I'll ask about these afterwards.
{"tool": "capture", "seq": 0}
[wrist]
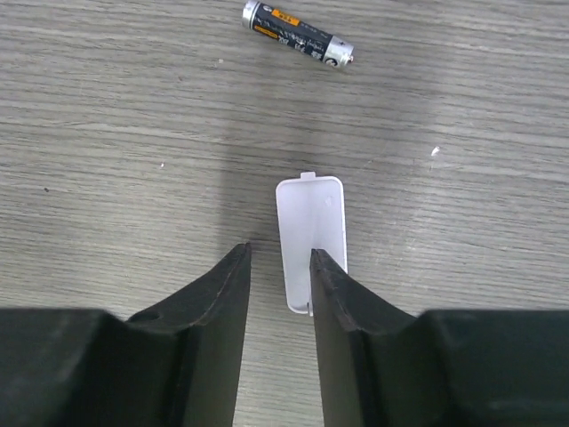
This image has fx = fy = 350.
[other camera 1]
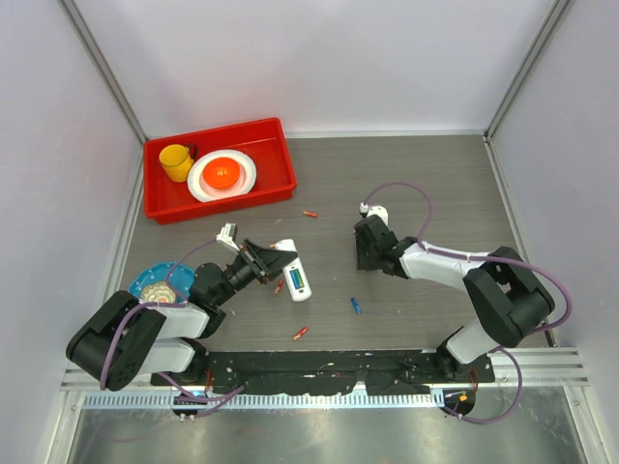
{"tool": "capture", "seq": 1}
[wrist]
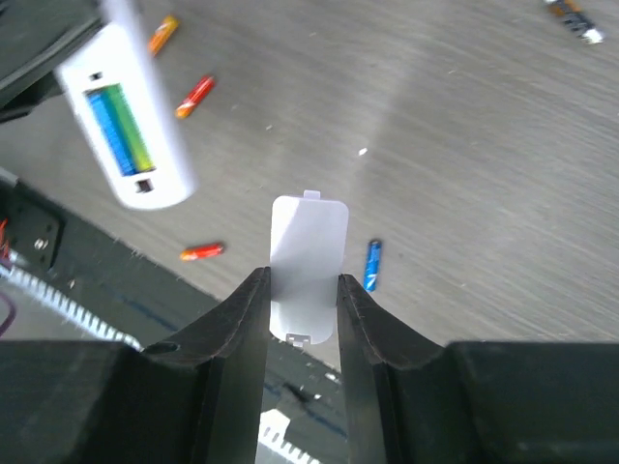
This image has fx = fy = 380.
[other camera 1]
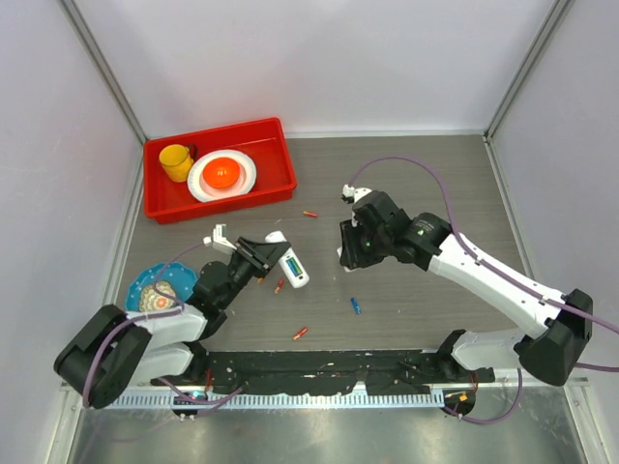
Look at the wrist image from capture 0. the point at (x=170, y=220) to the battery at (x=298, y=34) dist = 9.1 cm.
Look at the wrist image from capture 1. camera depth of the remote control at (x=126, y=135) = 18.8 cm.
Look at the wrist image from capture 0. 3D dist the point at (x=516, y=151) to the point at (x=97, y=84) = 17.1 cm.
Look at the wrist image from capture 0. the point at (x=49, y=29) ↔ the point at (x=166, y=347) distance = 14.8 cm.
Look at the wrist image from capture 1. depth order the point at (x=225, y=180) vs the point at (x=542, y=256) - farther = The point at (x=225, y=180).
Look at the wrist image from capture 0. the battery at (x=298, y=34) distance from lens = 12.4 cm.
